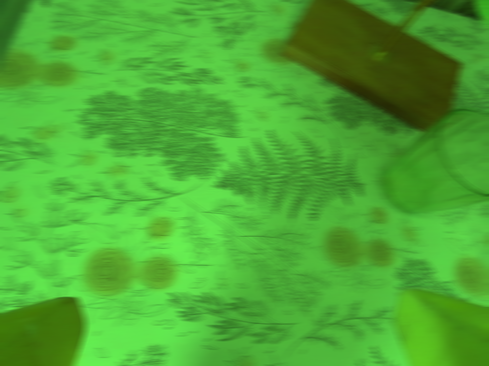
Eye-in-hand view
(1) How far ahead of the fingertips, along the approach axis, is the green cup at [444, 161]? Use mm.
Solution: About 171 mm along the axis.
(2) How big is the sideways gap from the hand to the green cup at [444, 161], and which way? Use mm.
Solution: Roughly 170 mm to the right.
